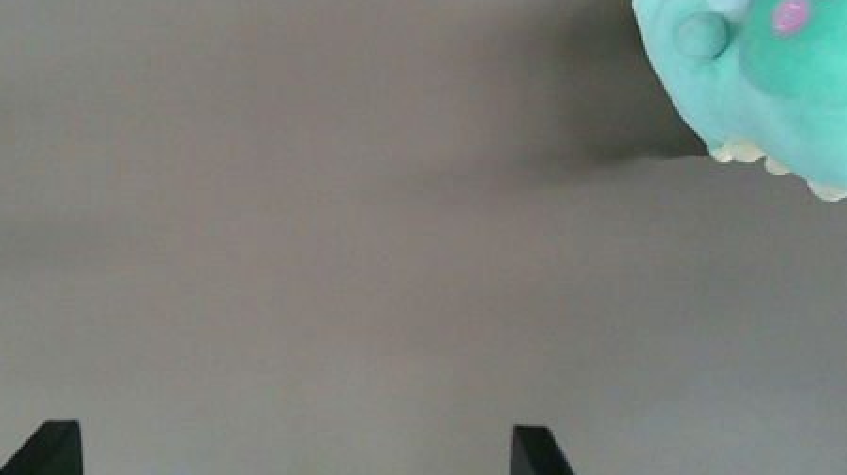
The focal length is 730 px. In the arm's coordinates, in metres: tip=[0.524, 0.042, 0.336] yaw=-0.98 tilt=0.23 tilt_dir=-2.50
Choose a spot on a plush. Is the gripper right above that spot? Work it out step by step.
Plush: pixel (806, 63)
Spot straight below the gripper: (323, 91)
Offset right in the image ≈ 0.219 m
Offset up in the image ≈ 0.047 m
Image right, in the arm's axes = (cos(yaw), sin(yaw)) = (cos(-0.98), sin(-0.98)) = (0.557, -0.830)
Image up, in the arm's axes = (-sin(yaw), cos(yaw)) = (0.830, 0.557)
Move = offset right × image right + offset up × image up = 0.219 × (0.557, -0.830) + 0.047 × (0.830, 0.557) = (0.161, -0.156) m
Target = tip + move = (0.524, 0.042) + (0.161, -0.156) = (0.685, -0.114) m
Distance to move = √(0.161² + (-0.156)²) = 0.224 m
Lined up (within 0.02 m)? 0.224 ≥ 0.02, so no
